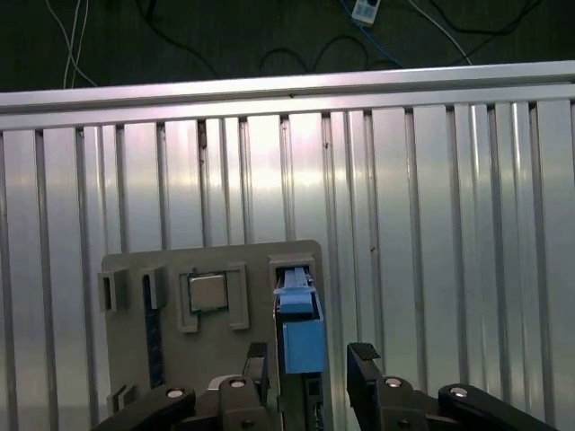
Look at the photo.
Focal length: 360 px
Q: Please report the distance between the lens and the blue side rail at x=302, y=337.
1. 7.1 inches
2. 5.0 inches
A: 1.
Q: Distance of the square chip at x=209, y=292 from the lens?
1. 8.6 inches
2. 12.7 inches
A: 2.
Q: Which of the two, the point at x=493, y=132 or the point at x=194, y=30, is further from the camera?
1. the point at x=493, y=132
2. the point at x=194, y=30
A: 2.
